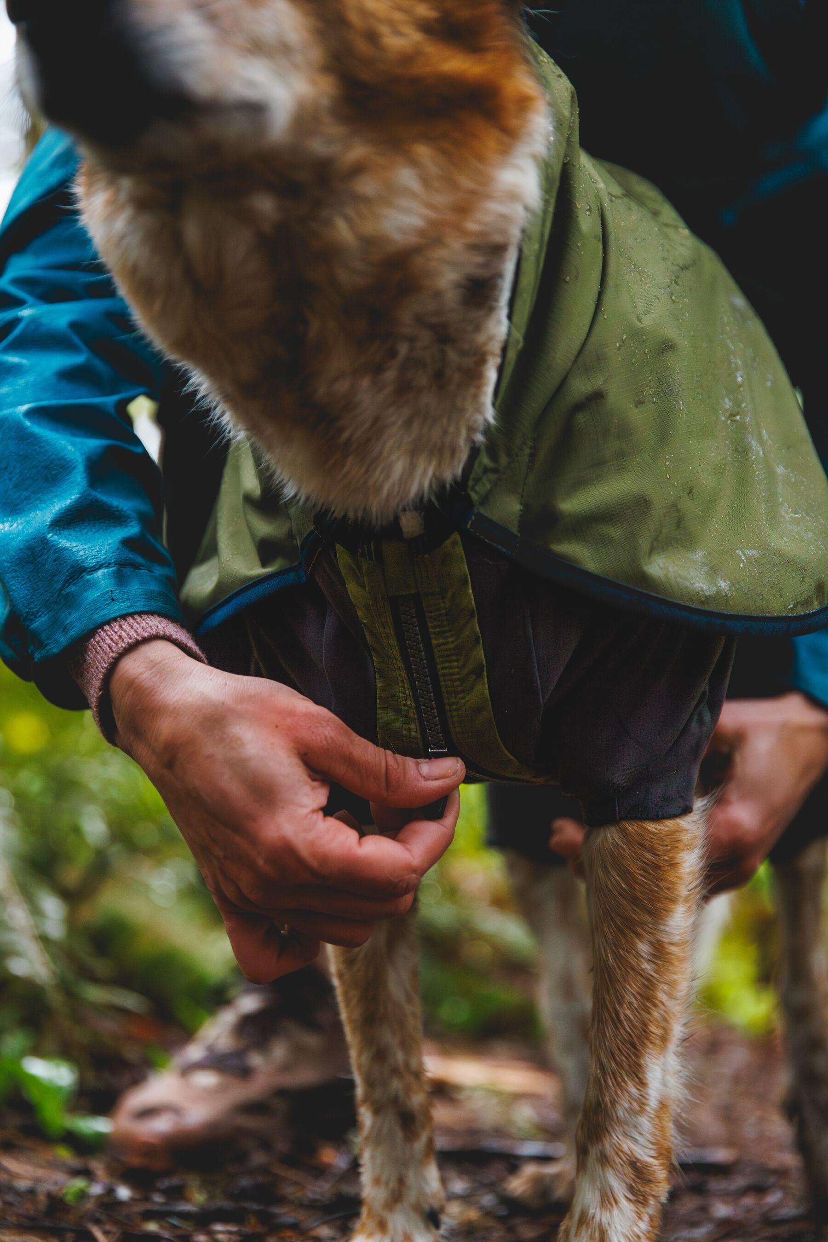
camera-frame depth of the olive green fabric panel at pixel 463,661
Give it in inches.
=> 22.6 in
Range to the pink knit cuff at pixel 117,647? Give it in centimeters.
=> 59.2 cm
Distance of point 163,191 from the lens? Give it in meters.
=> 0.528 m
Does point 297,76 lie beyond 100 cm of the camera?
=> No
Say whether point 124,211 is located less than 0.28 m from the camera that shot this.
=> No
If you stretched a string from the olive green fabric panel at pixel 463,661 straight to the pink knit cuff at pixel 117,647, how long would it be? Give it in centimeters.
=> 13.9 cm
